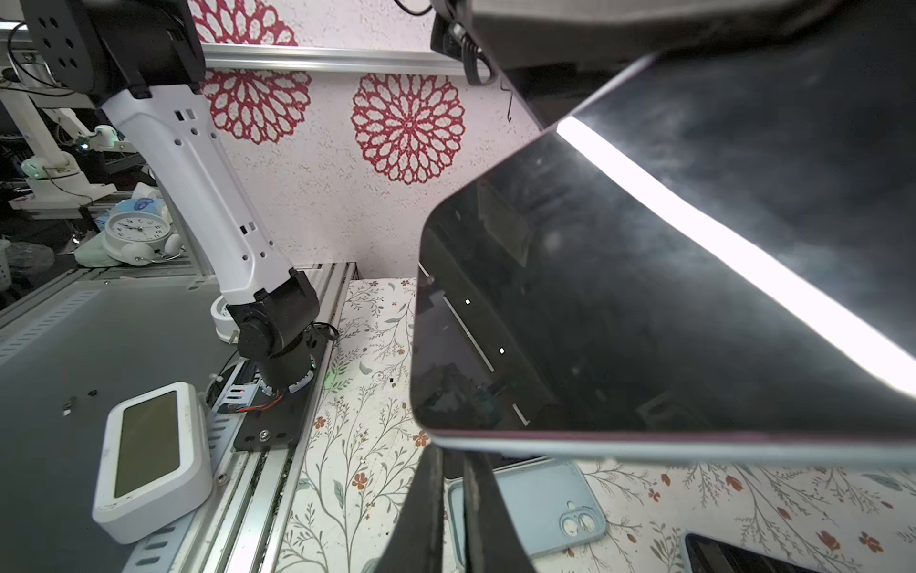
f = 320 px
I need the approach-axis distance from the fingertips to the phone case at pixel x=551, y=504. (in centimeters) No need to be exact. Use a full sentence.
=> The phone case at pixel x=551, y=504 lies ahead of the gripper tips, along the gripper axis, by 14 cm.
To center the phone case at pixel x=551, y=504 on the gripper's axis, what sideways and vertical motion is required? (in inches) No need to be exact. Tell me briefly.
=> You'd move 4 in right and 10 in down.
